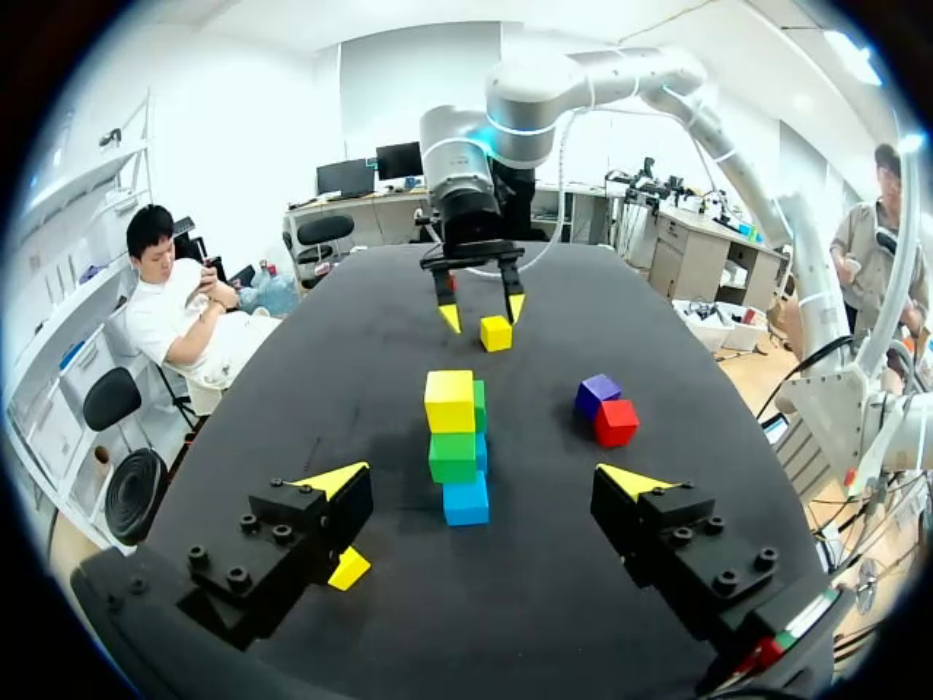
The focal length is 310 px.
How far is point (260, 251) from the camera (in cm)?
198.3
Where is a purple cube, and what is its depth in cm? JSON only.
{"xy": [598, 390], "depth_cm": 27.4}
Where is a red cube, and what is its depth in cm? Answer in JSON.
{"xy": [617, 419], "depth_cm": 24.5}
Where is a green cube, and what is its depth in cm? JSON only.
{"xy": [452, 455], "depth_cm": 18.8}
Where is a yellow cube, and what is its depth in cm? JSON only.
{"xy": [448, 390], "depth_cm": 19.4}
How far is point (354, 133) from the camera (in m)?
2.466
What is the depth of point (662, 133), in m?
2.085
